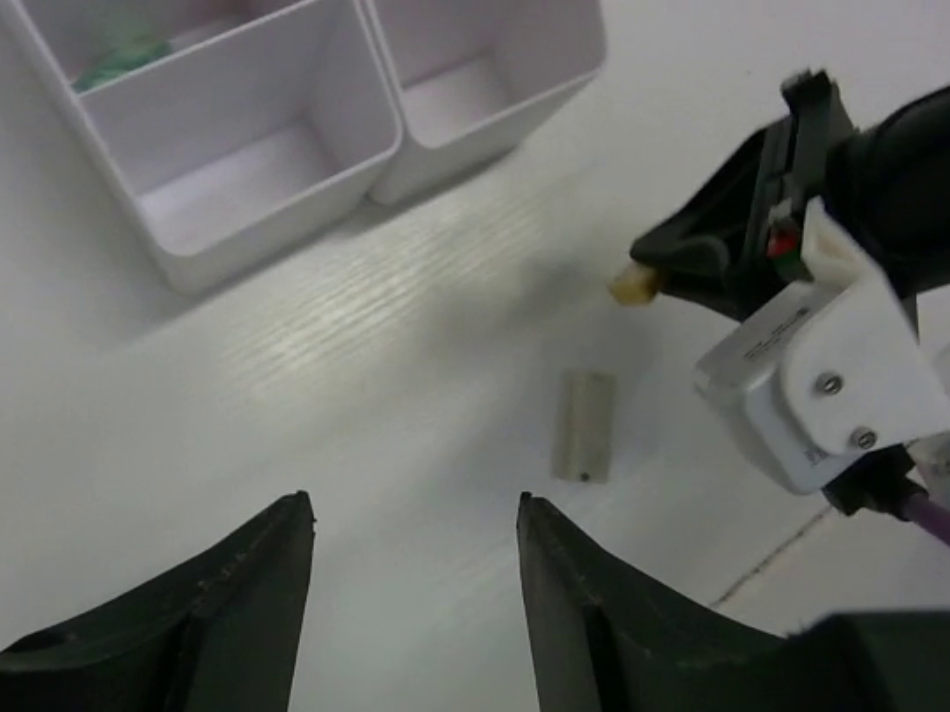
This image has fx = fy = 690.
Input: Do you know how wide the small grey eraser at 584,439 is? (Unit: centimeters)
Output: 2.7 centimeters
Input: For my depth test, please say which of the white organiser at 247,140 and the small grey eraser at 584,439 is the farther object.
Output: The small grey eraser
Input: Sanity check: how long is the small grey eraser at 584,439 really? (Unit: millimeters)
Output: 53 millimeters
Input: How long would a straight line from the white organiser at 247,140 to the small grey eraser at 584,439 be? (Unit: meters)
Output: 0.203 meters
